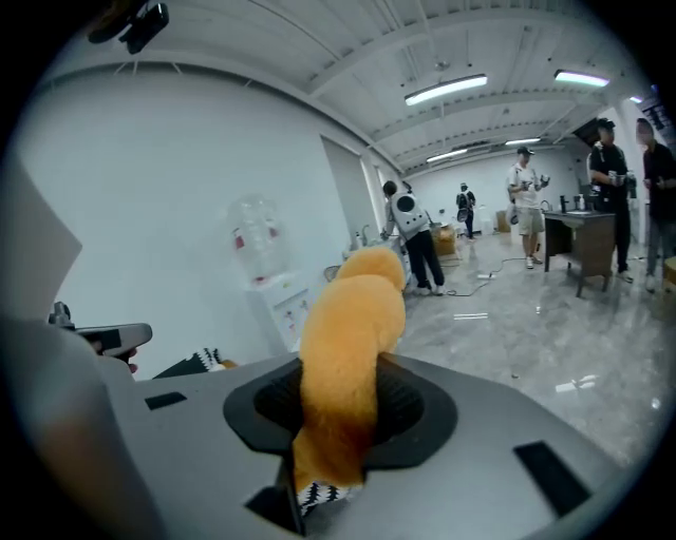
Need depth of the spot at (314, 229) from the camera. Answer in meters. 1.50
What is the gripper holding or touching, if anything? A fuzzy orange plush-like object
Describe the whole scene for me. This is a wide fisheye view of a bright indoor room with white walls, a shiny floor and long ceiling lights. Several people are standing around the room, some of them near a dark desk on the right. Grey gripper parts fill the bottom of the view, and a water dispenser stands by the wall on the left.
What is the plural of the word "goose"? The plural of "goose" is "geese".
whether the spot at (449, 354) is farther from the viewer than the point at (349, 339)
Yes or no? Yes
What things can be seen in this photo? There are several people, a desk, a water dispenser with a clear bottle, cardboard boxes, ceiling lights, a gripper and a fuzzy orange object.
